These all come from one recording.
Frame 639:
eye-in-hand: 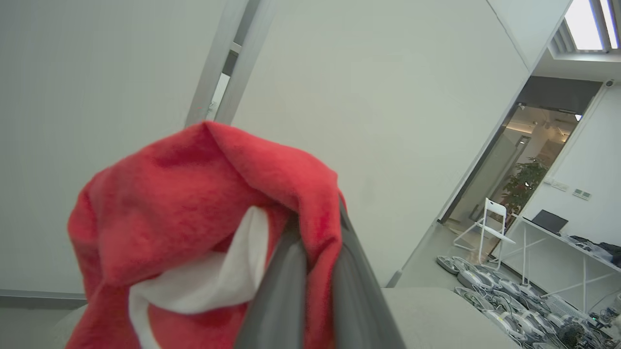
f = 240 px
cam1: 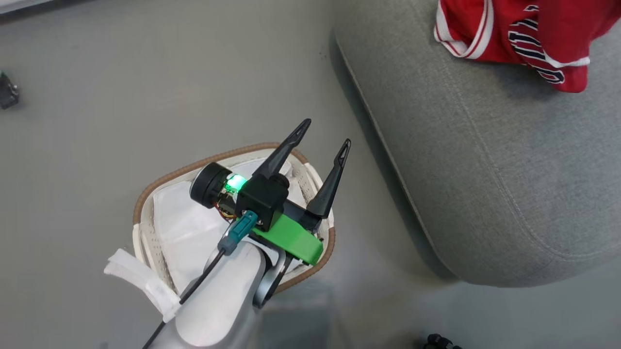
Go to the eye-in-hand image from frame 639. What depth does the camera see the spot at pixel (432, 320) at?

60 centimeters

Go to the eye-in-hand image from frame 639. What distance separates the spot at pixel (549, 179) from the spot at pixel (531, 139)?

83 centimeters

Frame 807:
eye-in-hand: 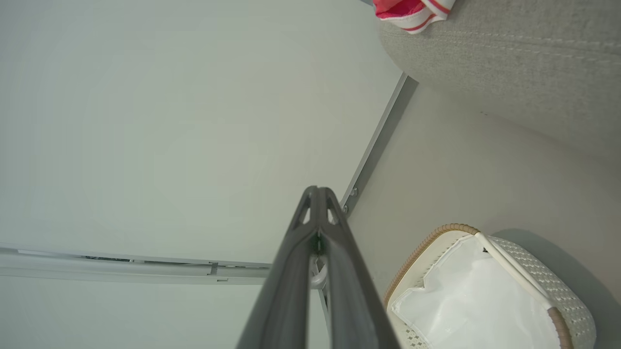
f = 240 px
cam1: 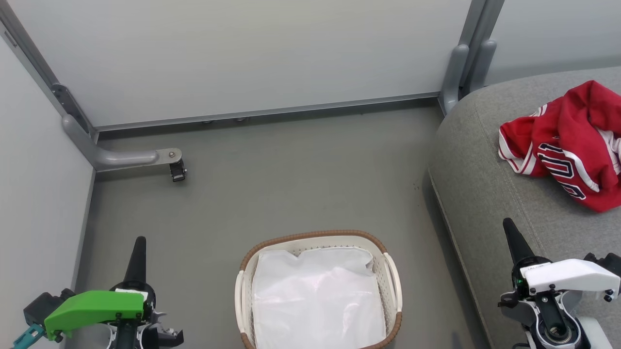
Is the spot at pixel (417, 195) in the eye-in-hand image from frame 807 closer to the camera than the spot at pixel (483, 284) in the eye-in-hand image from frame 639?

yep

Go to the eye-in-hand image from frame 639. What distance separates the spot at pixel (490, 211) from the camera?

282 centimeters

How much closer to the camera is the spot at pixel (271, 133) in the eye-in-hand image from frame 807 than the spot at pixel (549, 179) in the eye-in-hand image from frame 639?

198 centimeters

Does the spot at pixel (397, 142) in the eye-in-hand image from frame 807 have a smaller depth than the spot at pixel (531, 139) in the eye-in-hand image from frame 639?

yep

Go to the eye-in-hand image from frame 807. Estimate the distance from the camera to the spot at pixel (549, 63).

15 centimeters

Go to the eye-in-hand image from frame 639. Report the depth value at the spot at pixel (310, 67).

54 centimeters

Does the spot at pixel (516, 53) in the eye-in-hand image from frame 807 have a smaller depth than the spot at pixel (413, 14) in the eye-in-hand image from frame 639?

yep

